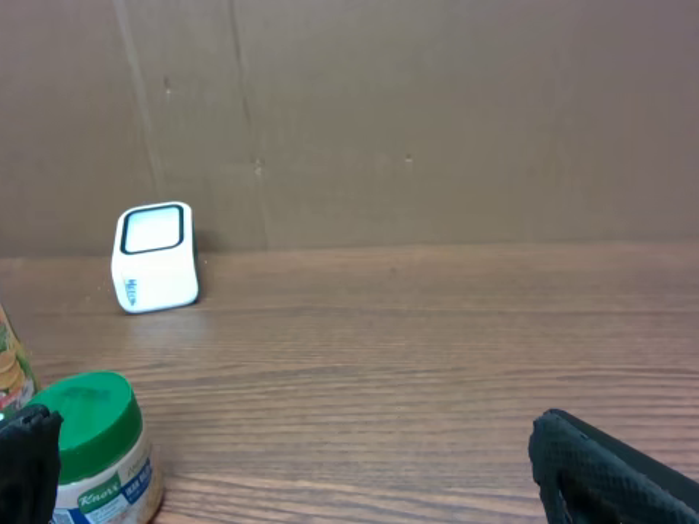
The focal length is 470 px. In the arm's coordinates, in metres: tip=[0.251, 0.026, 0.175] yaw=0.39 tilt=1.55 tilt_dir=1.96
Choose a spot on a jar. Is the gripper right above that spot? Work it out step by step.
Jar: at (109, 492)
Going straight down, the gripper lands: below the image
Error right in the image ≈ -0.124 m
Error up in the image ≈ 0.106 m
Image right, in the arm's axes = (cos(yaw), sin(yaw)) = (cos(0.39), sin(0.39)) = (0.925, 0.380)
Image up, in the arm's axes = (-sin(yaw), cos(yaw)) = (-0.380, 0.925)
Move = error right · image right + error up · image up = -0.124 · (0.925, 0.380) + 0.106 · (-0.380, 0.925) = (-0.155, 0.051) m
Goal = tip + move = (0.251, 0.026) + (-0.155, 0.051) = (0.096, 0.077) m
Length of the move = √((-0.155)² + 0.051²) = 0.163 m
Lined up (within 0.02 m)? 0.163 ≥ 0.02, so no
